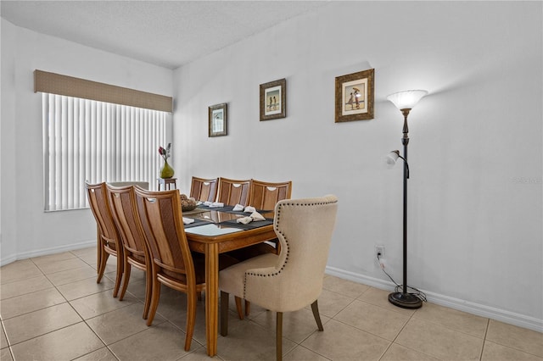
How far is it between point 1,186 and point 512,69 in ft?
16.5

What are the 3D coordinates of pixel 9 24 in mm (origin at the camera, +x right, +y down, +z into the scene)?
(-3027, -1800, 3383)

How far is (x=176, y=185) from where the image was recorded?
4.86 m

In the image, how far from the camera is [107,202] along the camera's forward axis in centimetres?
236

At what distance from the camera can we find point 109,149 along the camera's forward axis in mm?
4348

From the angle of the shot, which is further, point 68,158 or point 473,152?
point 68,158

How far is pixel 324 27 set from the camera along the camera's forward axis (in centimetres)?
306

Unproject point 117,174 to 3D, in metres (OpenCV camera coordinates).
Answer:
(-2.34, -0.08, 4.45)

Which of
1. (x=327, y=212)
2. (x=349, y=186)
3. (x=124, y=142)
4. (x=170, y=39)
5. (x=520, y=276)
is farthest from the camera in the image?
(x=124, y=142)

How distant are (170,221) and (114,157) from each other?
3.30 metres

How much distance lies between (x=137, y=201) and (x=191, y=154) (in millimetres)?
2947

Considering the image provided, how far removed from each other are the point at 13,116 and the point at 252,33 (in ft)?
9.90

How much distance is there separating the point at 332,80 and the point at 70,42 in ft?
11.5

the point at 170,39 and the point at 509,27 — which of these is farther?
the point at 170,39

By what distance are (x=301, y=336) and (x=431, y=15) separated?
2673 mm

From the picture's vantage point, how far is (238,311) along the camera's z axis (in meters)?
2.12

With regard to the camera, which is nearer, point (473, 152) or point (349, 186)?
point (473, 152)

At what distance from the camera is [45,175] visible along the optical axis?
3.78 meters

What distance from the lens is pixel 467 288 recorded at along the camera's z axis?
89.9 inches

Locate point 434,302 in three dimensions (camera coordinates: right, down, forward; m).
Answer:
(1.35, 1.01, 2.41)

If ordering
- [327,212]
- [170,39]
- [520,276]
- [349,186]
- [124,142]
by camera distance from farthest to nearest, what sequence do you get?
[124,142] → [170,39] → [349,186] → [520,276] → [327,212]

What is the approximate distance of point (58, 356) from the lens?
1691mm

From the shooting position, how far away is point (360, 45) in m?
2.82
